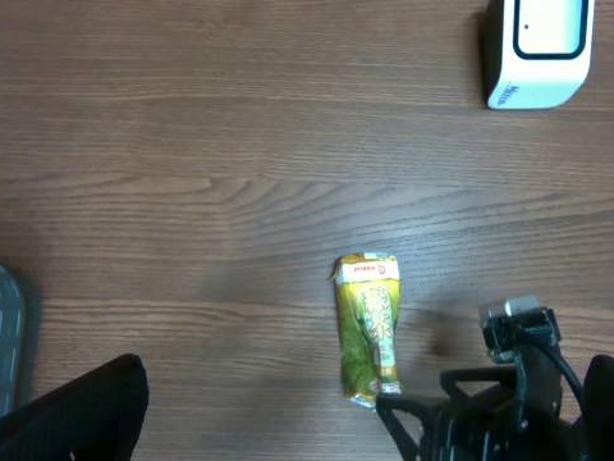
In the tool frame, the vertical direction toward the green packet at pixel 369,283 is down.
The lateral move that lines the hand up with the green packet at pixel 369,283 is 10 mm right.
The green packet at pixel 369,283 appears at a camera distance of 370 mm.
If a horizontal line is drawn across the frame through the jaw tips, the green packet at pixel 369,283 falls above it.
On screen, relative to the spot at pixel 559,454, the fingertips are higher.
